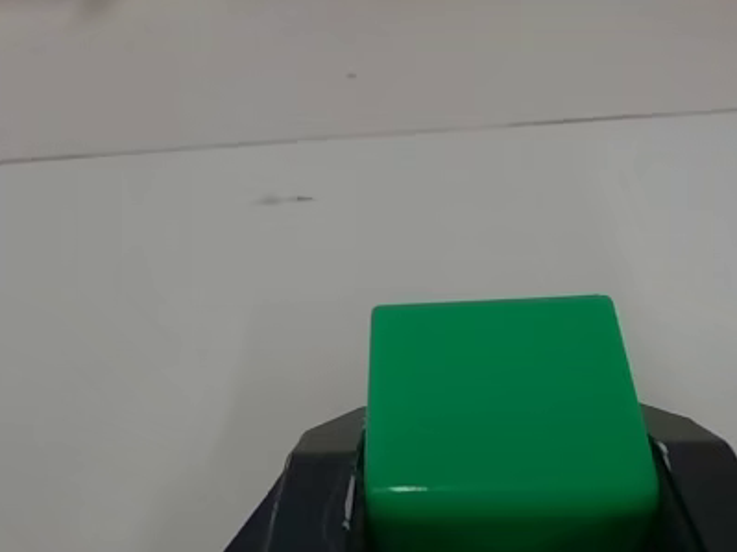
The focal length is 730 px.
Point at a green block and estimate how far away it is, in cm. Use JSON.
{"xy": [512, 479], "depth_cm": 7.0}
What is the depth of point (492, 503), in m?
0.07
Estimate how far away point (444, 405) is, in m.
0.08
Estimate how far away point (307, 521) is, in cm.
6.5
